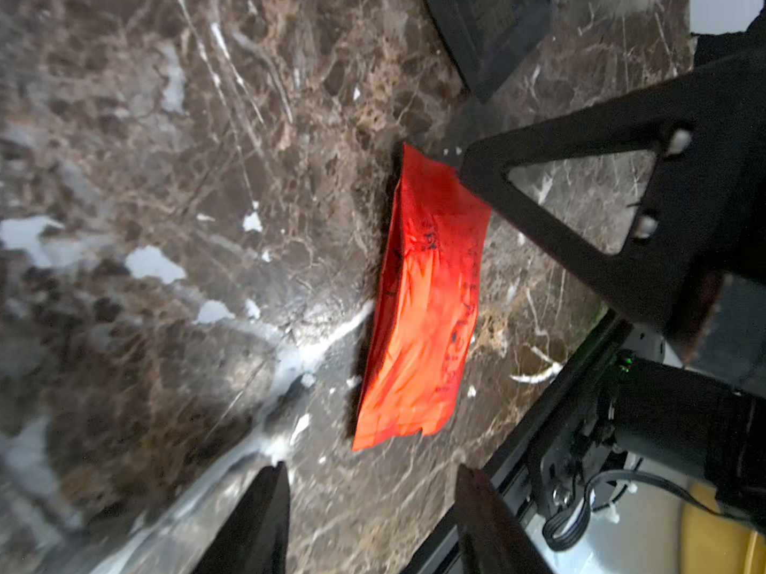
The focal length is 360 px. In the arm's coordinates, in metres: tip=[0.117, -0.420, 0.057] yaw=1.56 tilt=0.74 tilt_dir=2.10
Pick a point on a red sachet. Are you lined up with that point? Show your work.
Red sachet: at (427, 300)
Spot straight below the gripper: (309, 422)
Offset right in the picture: about 0.043 m
Offset up in the picture: about 0.038 m
Picture right, in the arm's axes = (cos(yaw), sin(yaw)) = (cos(1.56), sin(1.56)) = (0.011, 1.000)
Picture up, in the arm's axes = (-sin(yaw), cos(yaw)) = (-1.000, 0.011)
Move = offset right * picture right + offset up * picture up = 0.043 * (0.011, 1.000) + 0.038 * (-1.000, 0.011) = (-0.038, 0.043) m
Target = tip + move = (0.117, -0.420) + (-0.038, 0.043) = (0.079, -0.377) m
Length of the move = sqrt((-0.038)^2 + 0.043^2) = 0.057 m
Lined up (within 0.02 m)? 0.057 >= 0.02, so no
